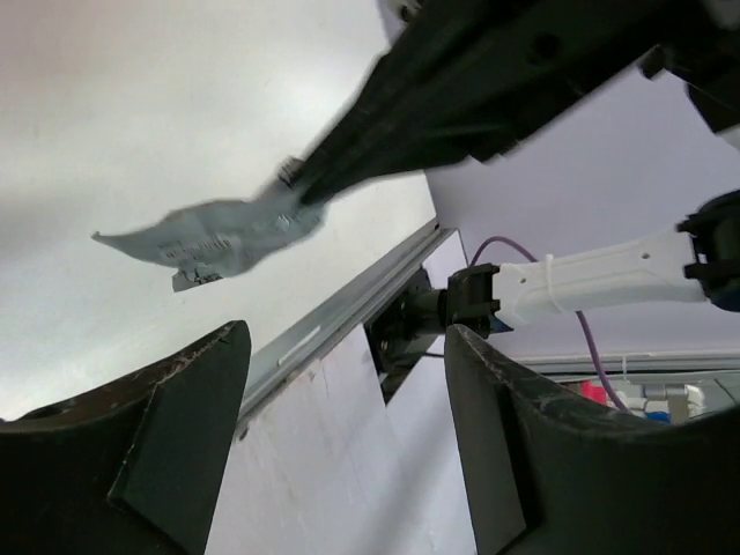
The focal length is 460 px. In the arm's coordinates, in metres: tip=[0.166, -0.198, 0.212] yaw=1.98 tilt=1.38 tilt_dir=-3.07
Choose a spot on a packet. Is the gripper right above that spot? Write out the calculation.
Packet: pixel (214, 238)
Going straight down, the gripper lands at: (36, 366)
Offset right in the image ≈ -0.021 m (as if seen from straight overhead; perspective puts the point's pixel right of the landing spot)
Offset up in the image ≈ 0.035 m
Image right, in the arm's axes = (cos(yaw), sin(yaw)) = (cos(1.98), sin(1.98)) = (-0.398, 0.917)
Image up, in the arm's axes = (-sin(yaw), cos(yaw)) = (-0.917, -0.398)
Move = offset right × image right + offset up × image up = -0.021 × (-0.398, 0.917) + 0.035 × (-0.917, -0.398) = (-0.024, -0.033) m
Target = tip + move = (0.166, -0.198) + (-0.024, -0.033) = (0.142, -0.231) m
Distance to move = √((-0.024)² + (-0.033)²) = 0.041 m
Lined up (within 0.02 m)? 0.041 ≥ 0.02, so no
